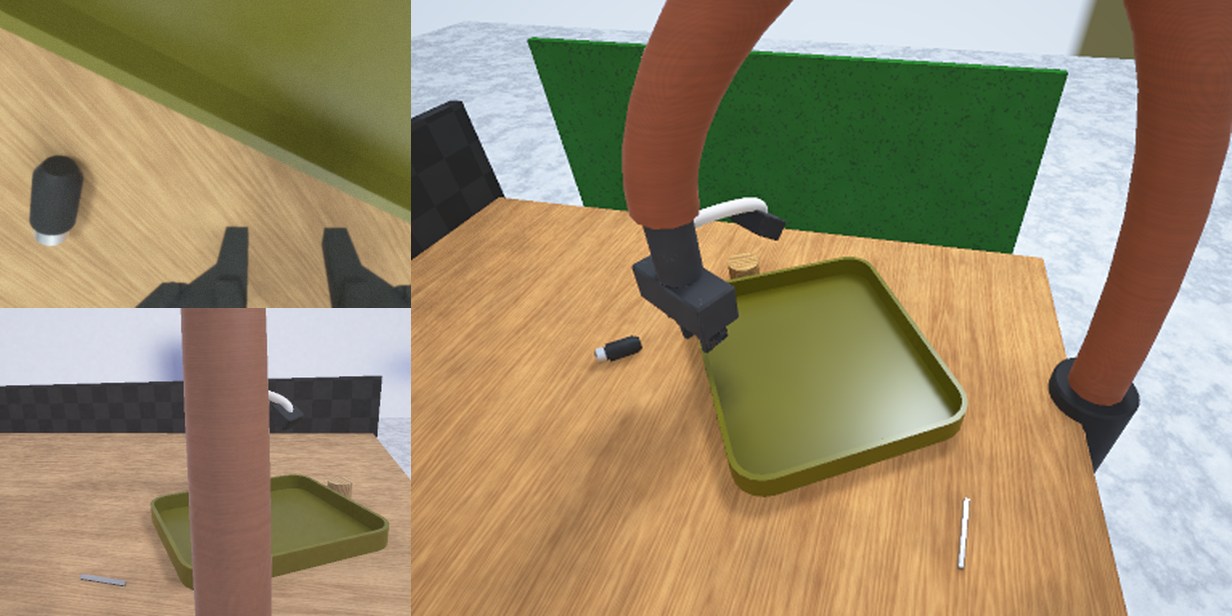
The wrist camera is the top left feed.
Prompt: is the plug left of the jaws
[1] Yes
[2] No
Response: [1]

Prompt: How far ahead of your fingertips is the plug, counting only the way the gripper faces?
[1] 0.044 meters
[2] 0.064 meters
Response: [1]

